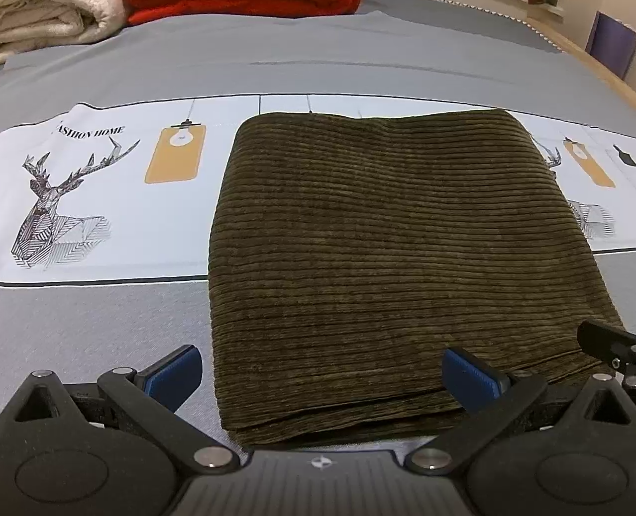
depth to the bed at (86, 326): 0.26 metres
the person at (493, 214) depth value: Not in frame
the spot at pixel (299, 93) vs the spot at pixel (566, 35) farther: The spot at pixel (566, 35)
